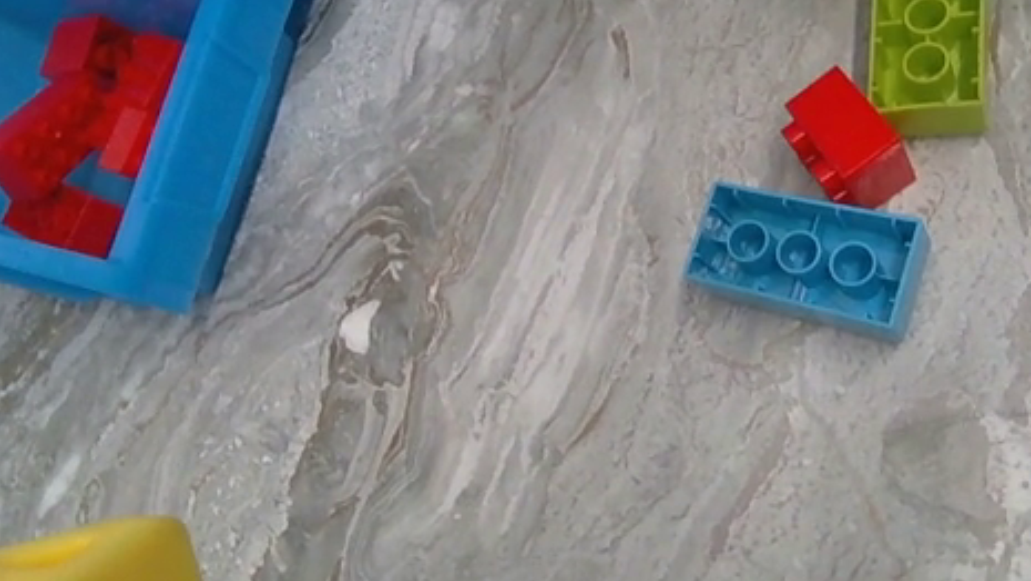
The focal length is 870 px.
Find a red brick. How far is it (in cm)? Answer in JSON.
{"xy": [850, 136], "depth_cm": 24.5}
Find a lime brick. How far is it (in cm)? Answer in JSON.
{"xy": [930, 21], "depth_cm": 26.3}
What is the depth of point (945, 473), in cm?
23.5
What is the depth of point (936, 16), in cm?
26.1
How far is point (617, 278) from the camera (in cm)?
29.9
